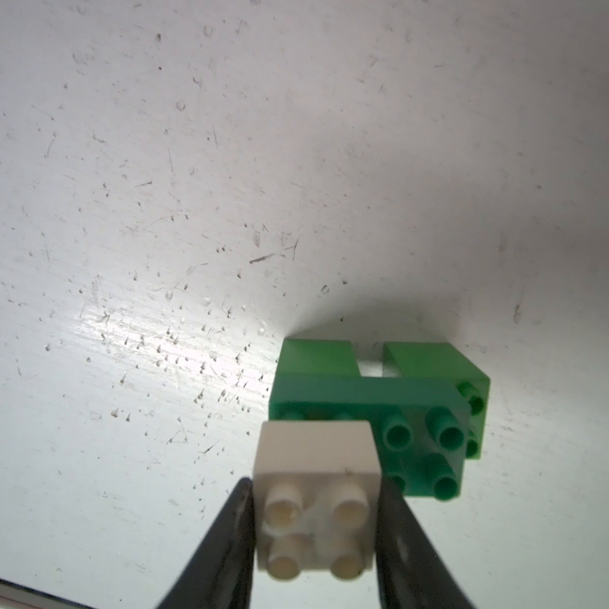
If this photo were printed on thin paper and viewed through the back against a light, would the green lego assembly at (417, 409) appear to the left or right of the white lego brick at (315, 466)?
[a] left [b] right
a
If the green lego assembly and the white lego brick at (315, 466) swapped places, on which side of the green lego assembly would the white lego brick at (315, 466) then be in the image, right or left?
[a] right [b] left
a
